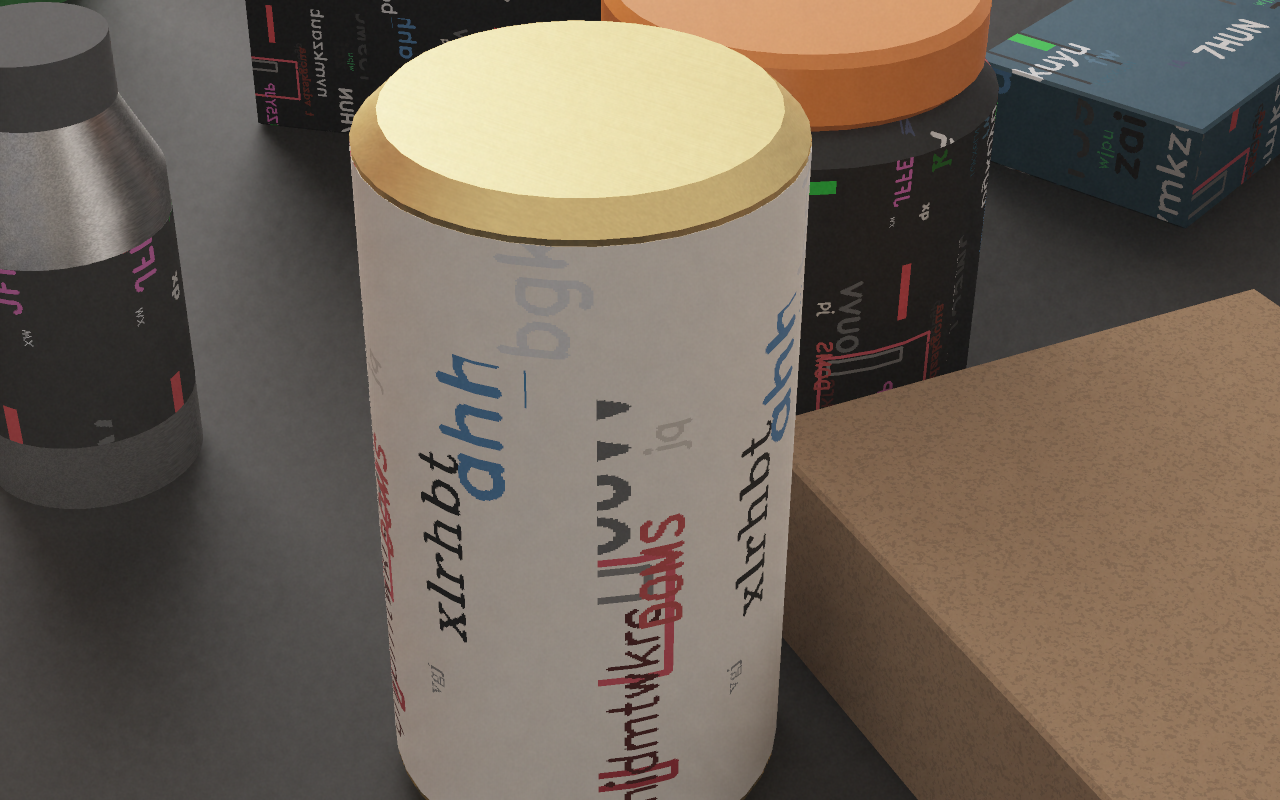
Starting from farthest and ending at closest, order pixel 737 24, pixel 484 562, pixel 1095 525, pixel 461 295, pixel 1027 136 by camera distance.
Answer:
pixel 1027 136 > pixel 737 24 > pixel 1095 525 > pixel 484 562 > pixel 461 295

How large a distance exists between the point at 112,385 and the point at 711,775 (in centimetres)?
14.9

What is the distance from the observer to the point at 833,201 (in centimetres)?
36.6

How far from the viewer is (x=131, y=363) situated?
39.5cm

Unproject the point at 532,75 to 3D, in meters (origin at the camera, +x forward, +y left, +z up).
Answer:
(0.294, 0.016, 0.047)

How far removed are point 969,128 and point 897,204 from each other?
21 millimetres

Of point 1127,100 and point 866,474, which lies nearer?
point 866,474

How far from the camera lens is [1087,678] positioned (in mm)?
308

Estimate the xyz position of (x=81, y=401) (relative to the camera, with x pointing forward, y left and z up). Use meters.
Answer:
(0.394, 0.109, 0.000)

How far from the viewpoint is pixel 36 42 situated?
371 mm

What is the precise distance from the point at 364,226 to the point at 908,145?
0.405 ft

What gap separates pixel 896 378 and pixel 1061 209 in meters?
0.14

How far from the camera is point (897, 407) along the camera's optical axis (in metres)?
0.37

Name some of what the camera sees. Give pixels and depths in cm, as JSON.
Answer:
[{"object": "can", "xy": [583, 406], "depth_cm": 27.6}]

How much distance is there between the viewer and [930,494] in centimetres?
34.7

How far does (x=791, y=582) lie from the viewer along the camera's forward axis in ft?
1.20

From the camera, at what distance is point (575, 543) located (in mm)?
289

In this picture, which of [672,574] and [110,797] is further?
[110,797]
